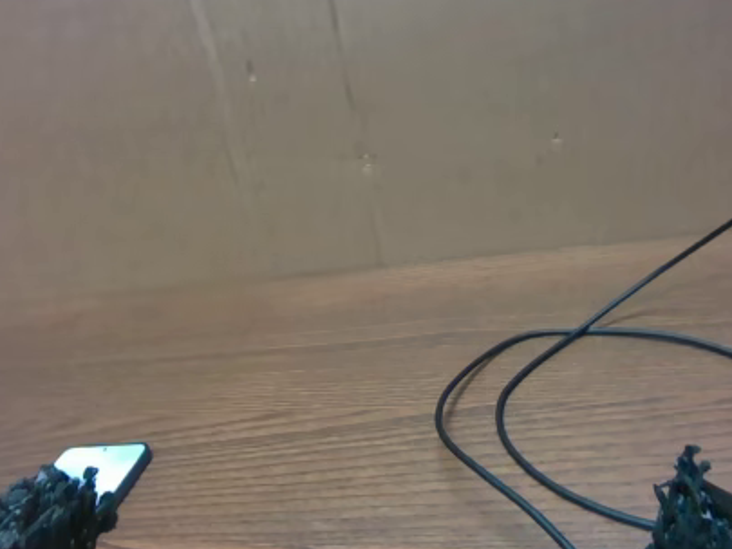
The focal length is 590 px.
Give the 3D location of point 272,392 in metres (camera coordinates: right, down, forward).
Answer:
(-0.077, 0.097, 0.482)

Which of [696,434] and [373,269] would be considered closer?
[696,434]

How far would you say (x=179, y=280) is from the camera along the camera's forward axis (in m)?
0.744

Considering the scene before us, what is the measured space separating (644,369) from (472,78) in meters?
0.317

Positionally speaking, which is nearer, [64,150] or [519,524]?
[519,524]

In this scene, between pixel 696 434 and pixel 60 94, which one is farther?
pixel 60 94

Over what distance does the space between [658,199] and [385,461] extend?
0.394 metres

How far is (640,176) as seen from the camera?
1.876ft

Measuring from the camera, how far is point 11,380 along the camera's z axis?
0.603 metres

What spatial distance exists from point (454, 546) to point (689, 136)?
0.448 meters

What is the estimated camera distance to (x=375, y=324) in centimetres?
55.0

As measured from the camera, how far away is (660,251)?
56.4cm

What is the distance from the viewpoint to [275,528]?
34.6 cm

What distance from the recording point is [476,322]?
0.515 m

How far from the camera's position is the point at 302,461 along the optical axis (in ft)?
1.298

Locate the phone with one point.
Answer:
[103,463]

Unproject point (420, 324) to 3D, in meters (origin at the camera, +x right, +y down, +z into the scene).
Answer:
(0.050, 0.045, 0.532)

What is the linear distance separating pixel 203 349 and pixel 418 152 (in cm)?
29.5
